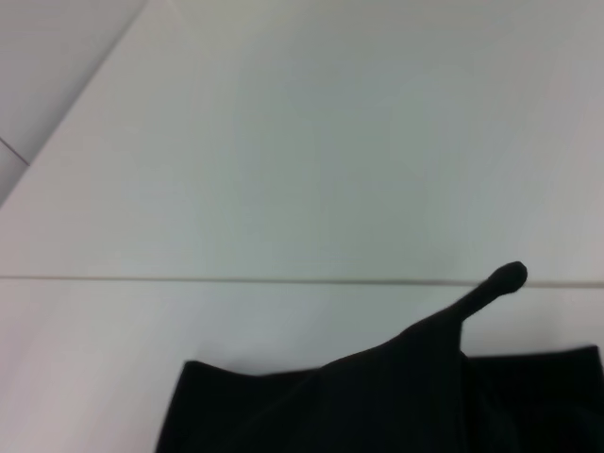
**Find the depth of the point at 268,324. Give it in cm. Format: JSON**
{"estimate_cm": 41.4}

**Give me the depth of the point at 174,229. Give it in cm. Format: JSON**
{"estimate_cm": 53.4}

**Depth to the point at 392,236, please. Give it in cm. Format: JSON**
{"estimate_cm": 41.6}

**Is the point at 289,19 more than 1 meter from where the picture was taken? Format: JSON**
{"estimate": false}

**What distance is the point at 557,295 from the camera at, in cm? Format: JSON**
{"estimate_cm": 33.6}

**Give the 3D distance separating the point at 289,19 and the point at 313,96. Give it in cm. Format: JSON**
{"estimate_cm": 17.7}

